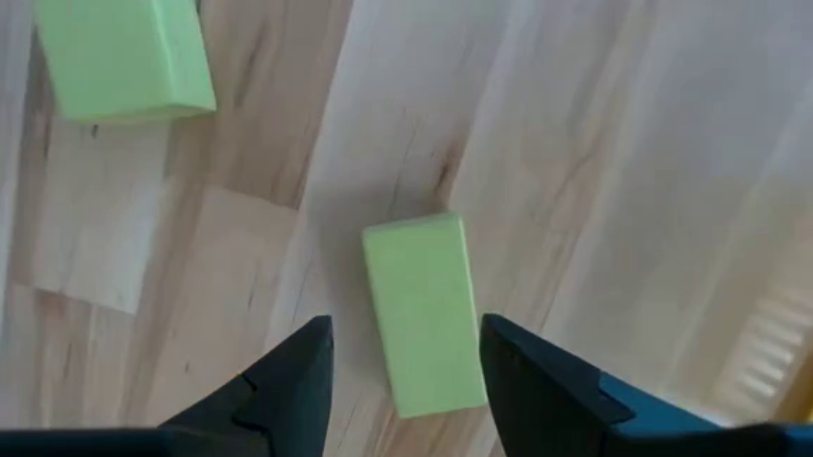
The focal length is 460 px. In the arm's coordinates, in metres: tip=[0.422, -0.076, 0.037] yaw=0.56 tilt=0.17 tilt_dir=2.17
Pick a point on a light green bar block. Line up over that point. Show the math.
Light green bar block: pixel (424, 333)
Spot straight below the gripper: (405, 300)
Offset right in the image ≈ 0.007 m
Offset up in the image ≈ -0.010 m
Image right, in the arm's axes = (cos(yaw), sin(yaw)) = (cos(0.56), sin(0.56)) = (0.847, 0.531)
Image up, in the arm's axes = (-sin(yaw), cos(yaw)) = (-0.531, 0.847)
Move = offset right * image right + offset up * image up = 0.007 * (0.847, 0.531) + (-0.010) * (-0.531, 0.847) = (0.011, -0.005) m
Target = tip + move = (0.422, -0.076) + (0.011, -0.005) = (0.433, -0.081) m
Length of the move = sqrt(0.011^2 + (-0.005)^2) = 0.012 m
Lined up before the move (within 0.02 m)? 0.012 < 0.02, so yes
